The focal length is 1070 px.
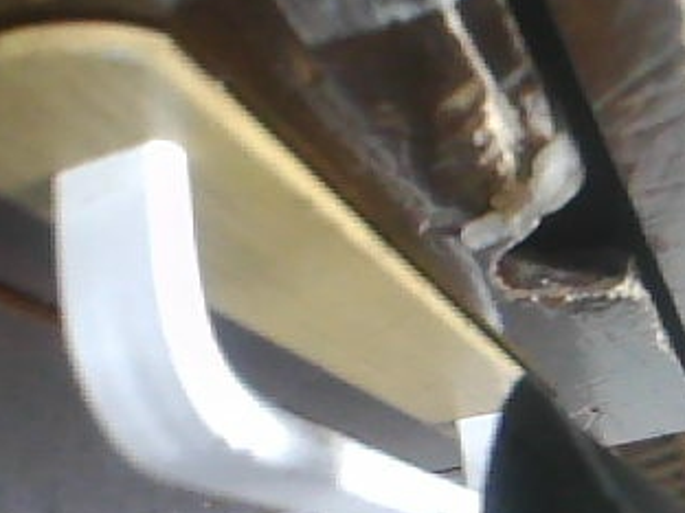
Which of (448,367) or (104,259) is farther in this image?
(448,367)

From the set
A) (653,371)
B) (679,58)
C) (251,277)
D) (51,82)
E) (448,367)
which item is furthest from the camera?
(653,371)

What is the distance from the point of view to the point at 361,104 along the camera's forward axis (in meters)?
0.119

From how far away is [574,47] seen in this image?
0.376 ft

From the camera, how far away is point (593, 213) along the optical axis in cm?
17.0

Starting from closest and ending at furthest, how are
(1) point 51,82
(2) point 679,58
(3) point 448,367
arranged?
(1) point 51,82, (2) point 679,58, (3) point 448,367

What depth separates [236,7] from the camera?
0.329 ft

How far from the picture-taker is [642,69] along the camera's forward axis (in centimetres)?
12.1

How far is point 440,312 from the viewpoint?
181mm

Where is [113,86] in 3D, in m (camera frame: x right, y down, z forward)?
(-0.022, -0.017, 0.103)

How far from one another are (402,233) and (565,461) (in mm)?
56

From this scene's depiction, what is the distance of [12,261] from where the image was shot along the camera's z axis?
0.467 ft

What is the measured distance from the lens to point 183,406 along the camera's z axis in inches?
4.27

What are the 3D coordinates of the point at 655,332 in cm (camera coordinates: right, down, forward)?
(6.1, 1.5, 22.1)

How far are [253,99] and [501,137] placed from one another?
0.110ft

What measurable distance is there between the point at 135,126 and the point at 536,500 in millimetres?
54

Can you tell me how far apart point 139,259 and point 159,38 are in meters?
0.022

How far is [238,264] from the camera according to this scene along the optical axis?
0.145 m

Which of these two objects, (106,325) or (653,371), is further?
(653,371)

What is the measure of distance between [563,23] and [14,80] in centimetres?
5.5

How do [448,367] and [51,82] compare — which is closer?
[51,82]

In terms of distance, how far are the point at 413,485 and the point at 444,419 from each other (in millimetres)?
82

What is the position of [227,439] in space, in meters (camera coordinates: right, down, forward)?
(-0.012, 0.019, 0.112)
